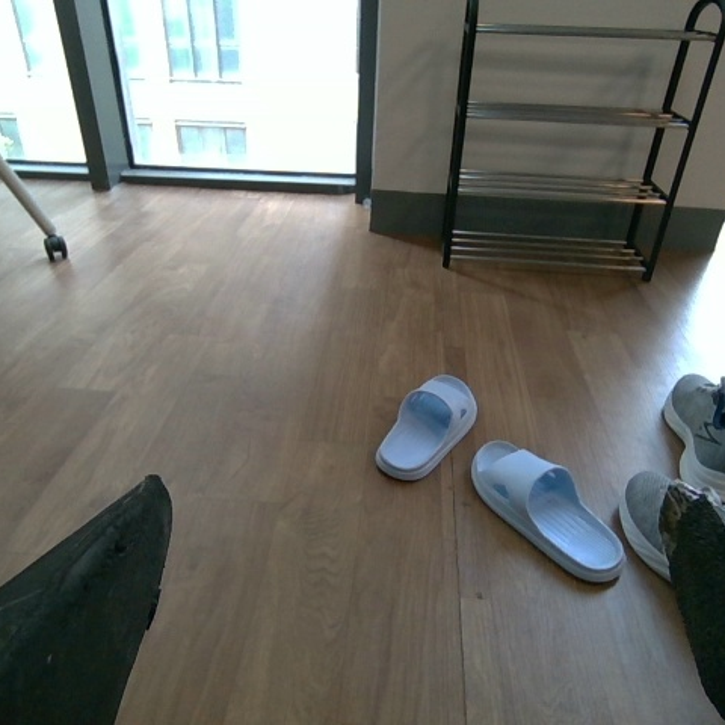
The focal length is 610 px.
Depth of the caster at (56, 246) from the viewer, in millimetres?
About 1496 millimetres.
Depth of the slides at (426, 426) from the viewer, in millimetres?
About 854 millimetres.
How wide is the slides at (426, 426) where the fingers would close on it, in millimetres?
About 99 millimetres across.
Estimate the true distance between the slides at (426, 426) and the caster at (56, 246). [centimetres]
Close to 113 centimetres.
